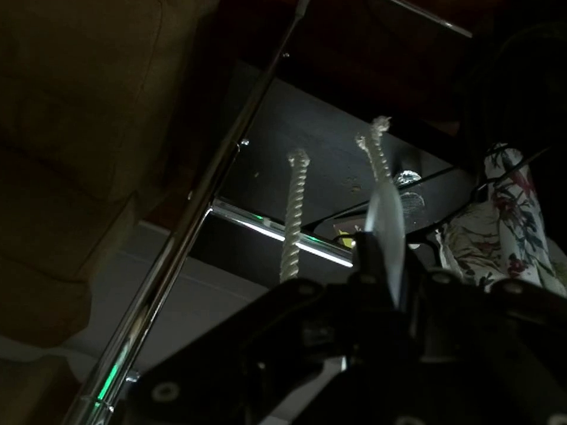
the depth at the spot at 46,384 (centimetres)? Number only. 98.0
dist the spot at 133,252 to the spot at 434,55 (centimetres)? Number only. 109.3
Guess how far the spot at 80,175 is from the lens. Answer in centimetres. Number only. 96.6
Ranking the spot at 19,120 and the spot at 133,252 by distance from the camera, which comes out farther? spot at 133,252
Distance from the spot at 80,175 to the spot at 451,39 (centimetres)? Number only. 92.5
